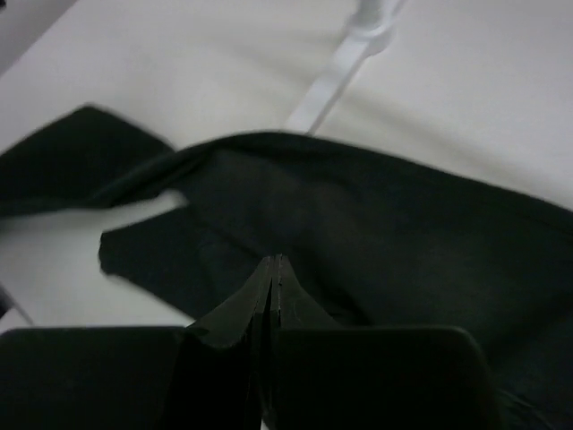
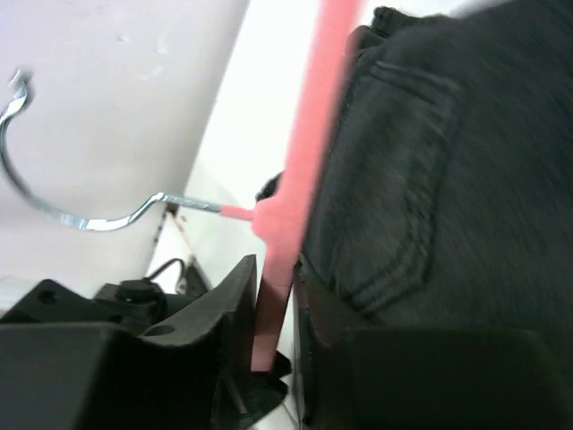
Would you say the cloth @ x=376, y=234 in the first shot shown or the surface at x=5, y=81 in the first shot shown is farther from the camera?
The surface at x=5, y=81 in the first shot shown

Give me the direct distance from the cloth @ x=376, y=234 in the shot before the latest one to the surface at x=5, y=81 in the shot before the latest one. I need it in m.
0.652 metres

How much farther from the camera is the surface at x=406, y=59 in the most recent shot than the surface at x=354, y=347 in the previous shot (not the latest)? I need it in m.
0.230 metres

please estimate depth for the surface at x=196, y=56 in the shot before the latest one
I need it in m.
0.500 metres

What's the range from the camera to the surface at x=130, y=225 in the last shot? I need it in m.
0.727 metres

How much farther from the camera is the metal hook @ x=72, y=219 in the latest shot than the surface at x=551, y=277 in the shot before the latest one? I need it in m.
0.377 metres

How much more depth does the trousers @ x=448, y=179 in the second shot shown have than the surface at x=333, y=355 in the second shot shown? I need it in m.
0.179 metres

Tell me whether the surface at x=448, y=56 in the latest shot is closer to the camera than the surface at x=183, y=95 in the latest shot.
Yes

